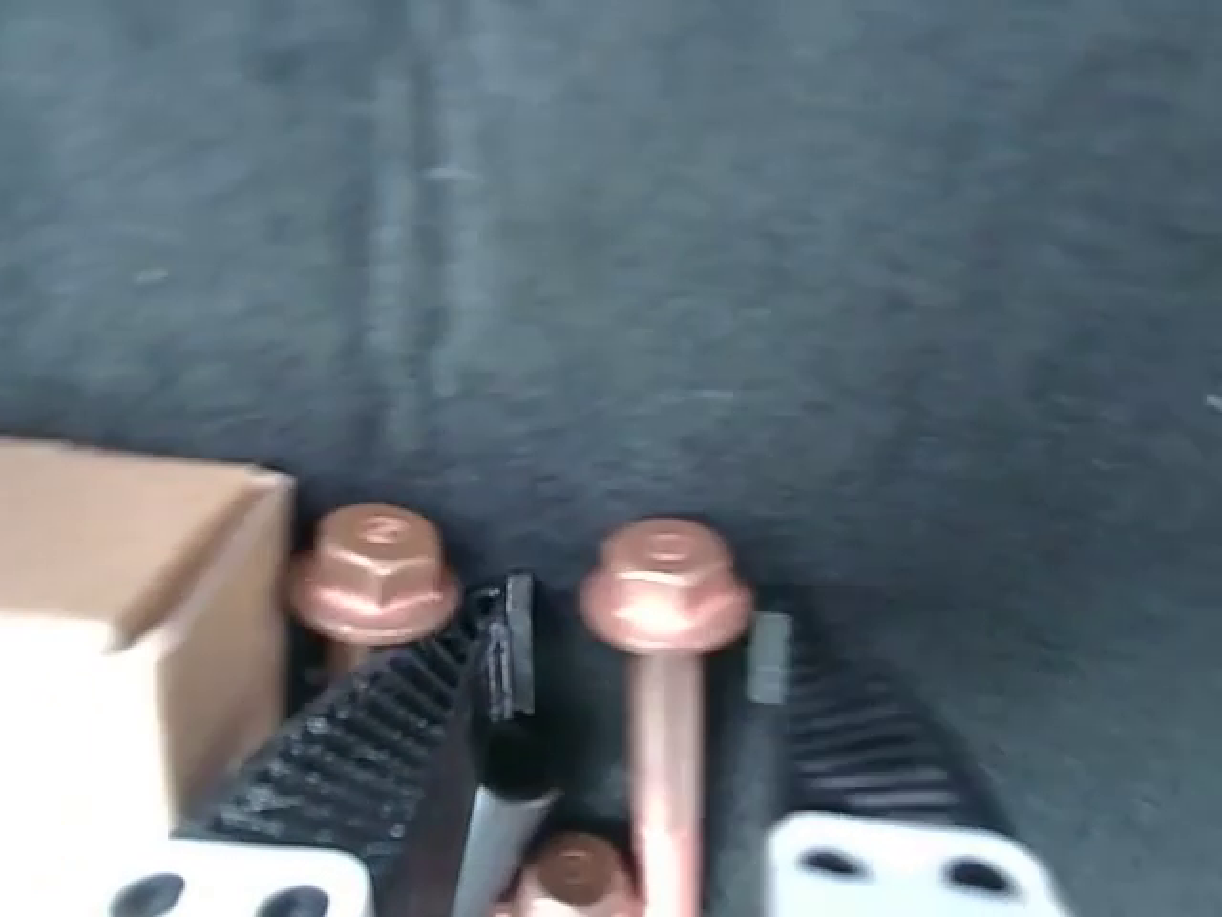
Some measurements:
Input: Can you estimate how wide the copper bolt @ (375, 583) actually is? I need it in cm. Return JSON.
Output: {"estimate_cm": 1.8}
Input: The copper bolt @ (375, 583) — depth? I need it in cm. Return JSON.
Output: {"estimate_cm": 9.8}
